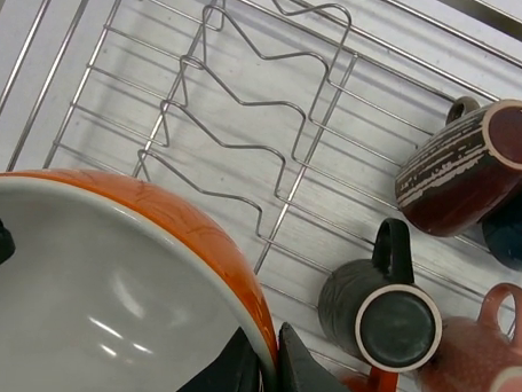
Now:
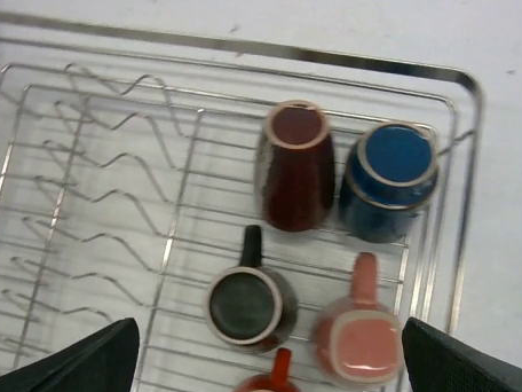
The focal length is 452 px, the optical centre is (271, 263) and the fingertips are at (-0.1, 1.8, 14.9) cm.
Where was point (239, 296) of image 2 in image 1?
[395, 316]
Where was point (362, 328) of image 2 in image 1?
out of view
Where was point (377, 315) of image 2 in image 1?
out of view
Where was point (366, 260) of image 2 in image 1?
out of view
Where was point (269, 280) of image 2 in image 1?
[434, 306]
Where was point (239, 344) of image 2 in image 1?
[386, 371]
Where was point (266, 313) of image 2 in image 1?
[420, 341]
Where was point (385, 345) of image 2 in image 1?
out of view
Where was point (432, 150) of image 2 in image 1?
out of view
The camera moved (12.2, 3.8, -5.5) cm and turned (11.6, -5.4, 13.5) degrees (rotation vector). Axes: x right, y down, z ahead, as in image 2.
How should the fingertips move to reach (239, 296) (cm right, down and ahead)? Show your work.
Same point in image 1: (395, 316)
Lens distortion: small
With the camera's turn undone = (395, 316) rotated by (-11.6, 5.4, -13.5) degrees = (469, 376)
Shift in x = 469 - 239 = 230 px
Pixels from centre = 469 - 271 = 198 px
Depth = (focal length * move right - pixels from centre * move ahead) / shift = (452 * 12.2 - 198 * (-5.5)) / 230 = (5514.4 - (-1089)) / 230 = 6603.4 / 230 = 28.7 cm
Right of the camera = (x - centre x) * depth / focal length = (239 - 271) * 28.7 / 452 = -2.0 cm
Down from the camera = (y - centre y) * depth / focal length = (296 - 263) * 28.7 / 452 = 2.1 cm
From the fingertips = (right, down, depth) - fingertips = (-2.0, 2.1, 28.7) - (-0.1, 1.8, 14.9) = (-1.9, 0.3, 13.8) cm
Between the fingers? no
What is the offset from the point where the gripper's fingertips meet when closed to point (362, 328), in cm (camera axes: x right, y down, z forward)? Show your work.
Same point in image 1: out of view, so can't triangulate
Depth: about 26.8 cm
Right of the camera = (x - centre x) * depth / focal length = (362 - 271) * 26.8 / 452 = 5.4 cm
Down from the camera = (y - centre y) * depth / focal length = (328 - 263) * 26.8 / 452 = 3.9 cm
From the fingertips = (right, down, depth) - fingertips = (5.4, 3.9, 26.8) - (-0.1, 1.8, 14.9) = (5.5, 2.1, 11.9) cm
Between the fingers? no
